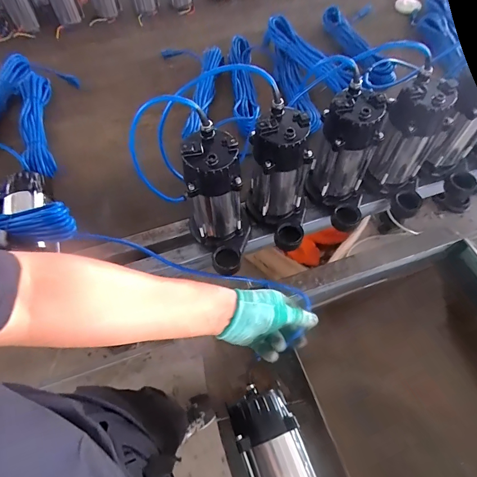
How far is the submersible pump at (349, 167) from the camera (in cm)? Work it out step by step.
Endpoints: (368, 92), (337, 229)
Physical size ≈ 26.5 cm
Size in the image = √((368 - 337)² + (229 - 92)²) = 140 px
Focal length ≈ 340 px
Depth = focal length · physical size / size in the image = 340 · 26.5 / 140 = 64.4 cm
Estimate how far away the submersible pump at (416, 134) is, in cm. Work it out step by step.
Endpoints: (434, 75), (387, 197)
Physical size ≈ 24.5 cm
Size in the image = √((434 - 387)² + (197 - 75)²) = 131 px
Depth = focal length · physical size / size in the image = 340 · 24.5 / 131 = 63.6 cm
